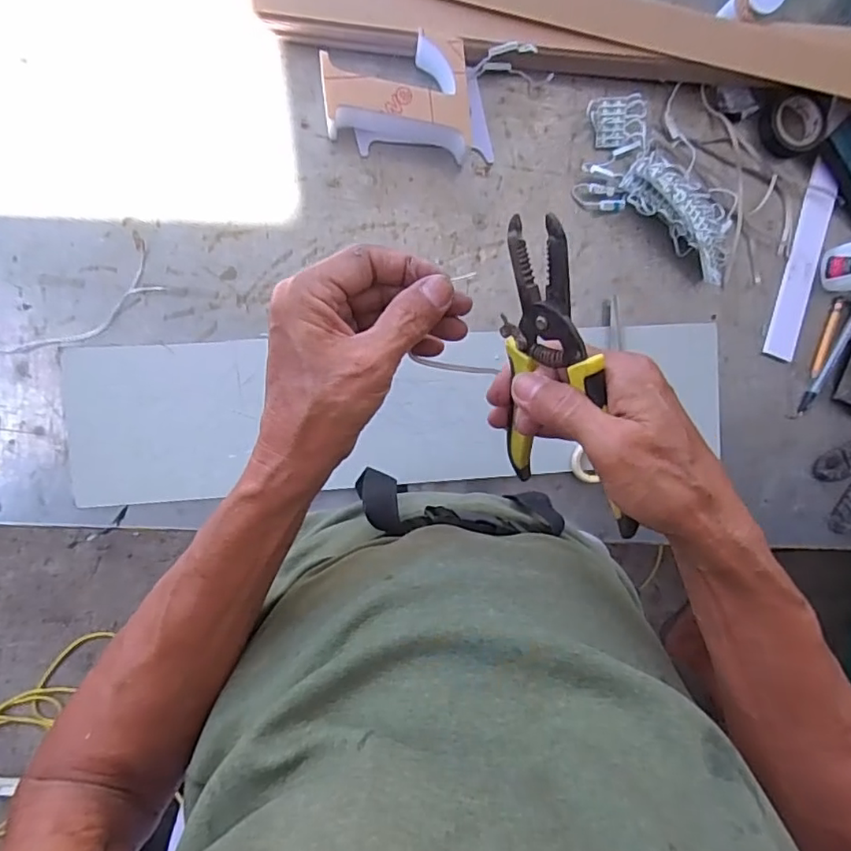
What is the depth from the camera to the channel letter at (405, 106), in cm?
50.3
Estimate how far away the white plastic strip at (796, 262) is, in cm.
57.9
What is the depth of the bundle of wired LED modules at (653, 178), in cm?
54.0
